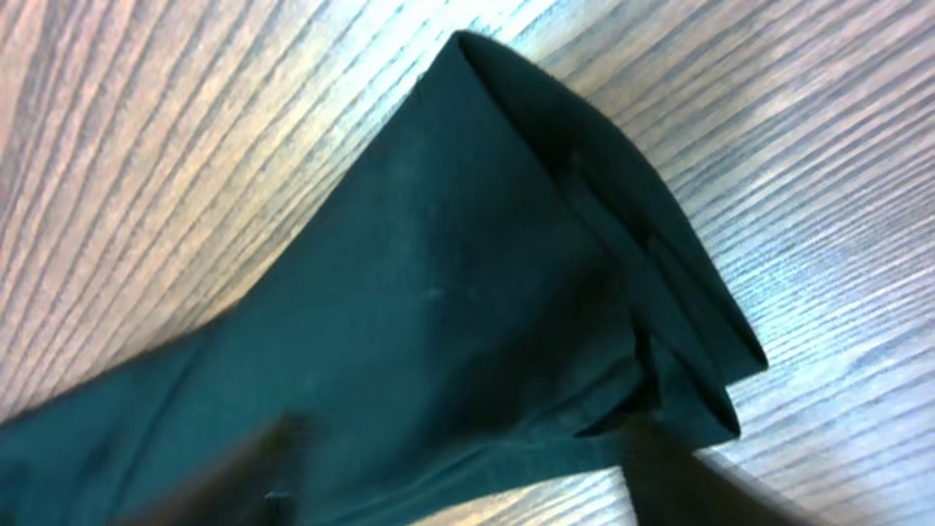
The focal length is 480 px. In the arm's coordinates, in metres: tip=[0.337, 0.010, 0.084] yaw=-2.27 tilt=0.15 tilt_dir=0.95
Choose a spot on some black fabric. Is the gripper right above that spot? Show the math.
Black fabric: at (491, 309)
Spot straight below the gripper: (502, 253)
Gap right in the picture ≈ -0.003 m
Gap up in the picture ≈ -0.024 m
Picture right, in the arm's axes = (cos(yaw), sin(yaw)) = (cos(-2.27), sin(-2.27)) = (-0.644, -0.765)
Picture up, in the arm's axes = (-sin(yaw), cos(yaw)) = (0.765, -0.644)
Move = gap right × picture right + gap up × picture up = -0.003 × (-0.644, -0.765) + (-0.024) × (0.765, -0.644) = (-0.016, 0.018) m
New position = tip + move = (0.337, 0.010) + (-0.016, 0.018) = (0.321, 0.028) m
Distance to move = √((-0.016)² + 0.018²) = 0.024 m
Lined up (within 0.02 m)? 0.024 ≥ 0.02, so no
